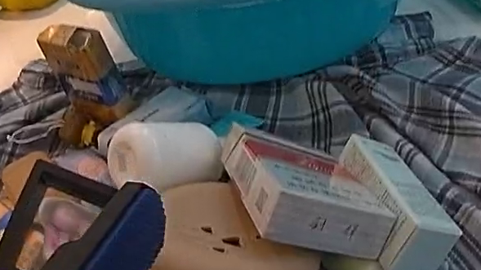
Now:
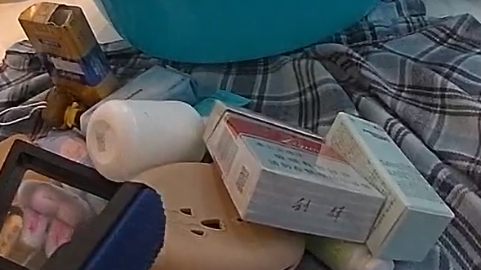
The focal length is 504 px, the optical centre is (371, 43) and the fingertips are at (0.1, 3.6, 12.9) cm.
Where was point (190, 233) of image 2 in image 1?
[211, 250]
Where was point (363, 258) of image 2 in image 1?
out of view
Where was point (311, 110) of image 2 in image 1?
[324, 131]
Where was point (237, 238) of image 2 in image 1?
[255, 254]
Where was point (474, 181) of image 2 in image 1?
out of view
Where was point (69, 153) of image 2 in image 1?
[86, 171]
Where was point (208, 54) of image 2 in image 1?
[222, 75]
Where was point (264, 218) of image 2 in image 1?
[283, 236]
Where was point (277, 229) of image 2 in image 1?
[294, 247]
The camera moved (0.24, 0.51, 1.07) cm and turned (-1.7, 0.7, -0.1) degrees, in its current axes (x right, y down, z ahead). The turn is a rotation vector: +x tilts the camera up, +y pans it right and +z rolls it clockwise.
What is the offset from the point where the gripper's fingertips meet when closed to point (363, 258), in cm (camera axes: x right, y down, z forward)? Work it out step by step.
In image 1: out of view, so can't triangulate
Estimated depth ~ 19.5 cm
Right of the camera ~ -0.3 cm
Down from the camera ~ 9.0 cm
Offset = (right, down, depth) - fingertips = (-0.3, 9.0, 19.5) - (0.1, 3.6, 12.9) = (-0.4, 5.4, 6.6) cm
If I closed now, would that point be between the fingertips? no
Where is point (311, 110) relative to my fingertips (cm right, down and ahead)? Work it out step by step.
In image 1: (324, 131)
Lens distortion: small
With the camera's turn undone = (324, 131) rotated by (1.7, -0.7, 0.1) degrees = (318, 116)
Parallax in x = 318 - 311 = 7 px, too small to triangulate
Estimated depth ~ 31.4 cm
Right of the camera = (x - centre x) * depth / focal length = (311 - 371) * 31.4 / 504 = -3.7 cm
Down from the camera = (y - centre y) * depth / focal length = (110 - 43) * 31.4 / 504 = 4.2 cm
Offset = (right, down, depth) - fingertips = (-3.7, 4.2, 31.4) - (0.1, 3.6, 12.9) = (-3.8, 0.6, 18.5) cm
If I closed now, would that point be between the fingertips? no
